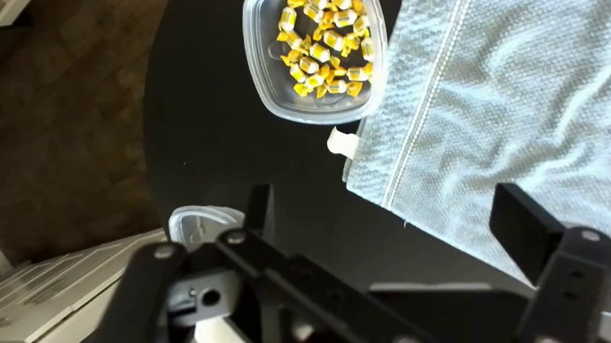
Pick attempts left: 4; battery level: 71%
1. Please report the distance between the lens and point (448, 242). [centimeters] No need to be exact.
about 54 cm
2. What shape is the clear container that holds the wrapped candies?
It is roughly rectangular with rounded corners.
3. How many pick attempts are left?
4 attempts
4. how far apart point (546, 283) and point (448, 242)
[centimeters] No need to be exact.
about 47 cm
5. What's the as-the-crow-flies distance from point (306, 221) to the candy at (332, 39) (centimeters)? No need to be exact.
about 29 cm
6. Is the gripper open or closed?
It is open.
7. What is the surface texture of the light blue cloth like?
It has a fine, bumpy woven texture with a ribbed band near its edge.
